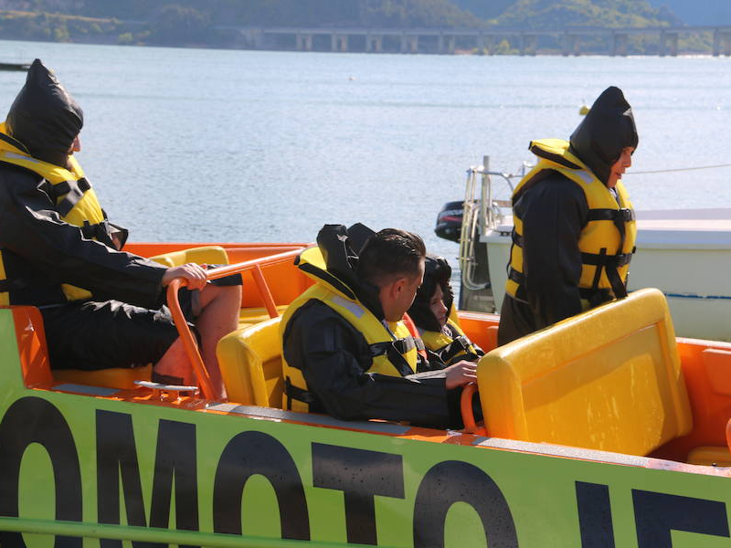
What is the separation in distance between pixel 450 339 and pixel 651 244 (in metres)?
9.06

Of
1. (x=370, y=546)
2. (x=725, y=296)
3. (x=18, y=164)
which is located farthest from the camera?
(x=725, y=296)

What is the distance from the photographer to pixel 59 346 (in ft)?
22.4

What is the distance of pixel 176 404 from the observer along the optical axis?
239 inches

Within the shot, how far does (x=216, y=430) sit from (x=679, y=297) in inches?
427

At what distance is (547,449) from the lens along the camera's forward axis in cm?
526

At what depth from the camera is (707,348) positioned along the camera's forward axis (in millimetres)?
7467

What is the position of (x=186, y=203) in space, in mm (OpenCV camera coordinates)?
(-3036, -1203, 35380)

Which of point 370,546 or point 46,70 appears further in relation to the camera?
point 46,70

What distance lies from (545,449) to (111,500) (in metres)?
1.56

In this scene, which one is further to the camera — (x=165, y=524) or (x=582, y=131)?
(x=582, y=131)

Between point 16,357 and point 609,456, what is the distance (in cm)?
210

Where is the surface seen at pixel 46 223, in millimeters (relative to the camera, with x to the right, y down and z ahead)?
(-1023, -162, 6670)

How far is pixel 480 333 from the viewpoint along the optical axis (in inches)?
334

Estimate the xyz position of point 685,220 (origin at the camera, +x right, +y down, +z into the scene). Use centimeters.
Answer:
(272, -45, 1770)

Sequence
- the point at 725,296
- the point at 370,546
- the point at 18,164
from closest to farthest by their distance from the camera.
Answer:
the point at 370,546, the point at 18,164, the point at 725,296

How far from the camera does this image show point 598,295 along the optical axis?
24.2 ft

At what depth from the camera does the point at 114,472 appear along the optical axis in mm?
6181

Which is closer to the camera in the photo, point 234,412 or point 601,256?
point 234,412

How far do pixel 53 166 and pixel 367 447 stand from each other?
203cm

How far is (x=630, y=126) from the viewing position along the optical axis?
24.2 feet

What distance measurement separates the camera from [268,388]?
21.3 ft

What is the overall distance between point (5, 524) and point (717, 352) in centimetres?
256
